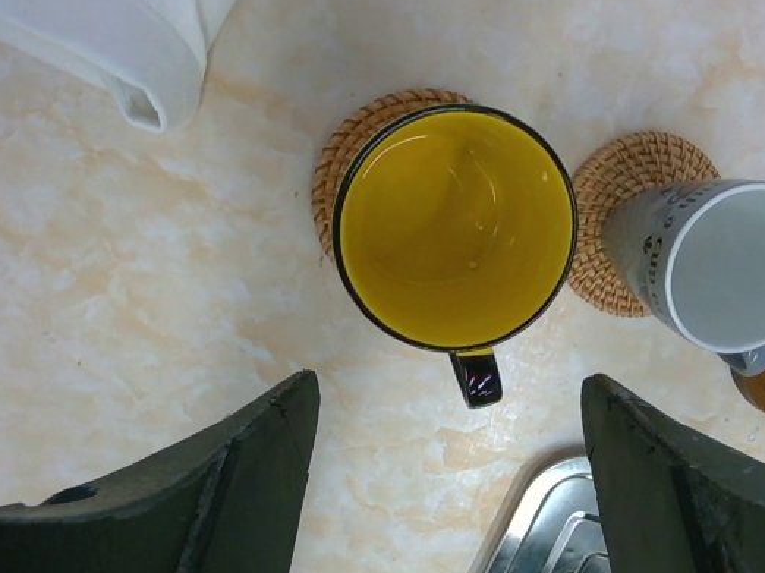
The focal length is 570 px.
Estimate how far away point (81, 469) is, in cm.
29.5
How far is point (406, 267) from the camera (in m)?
0.29
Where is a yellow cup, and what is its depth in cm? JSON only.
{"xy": [455, 226], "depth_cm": 28.6}
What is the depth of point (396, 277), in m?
0.28
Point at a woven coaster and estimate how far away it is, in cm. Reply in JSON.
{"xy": [639, 161], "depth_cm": 29.9}
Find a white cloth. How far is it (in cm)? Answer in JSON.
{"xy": [132, 28], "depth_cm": 21.8}
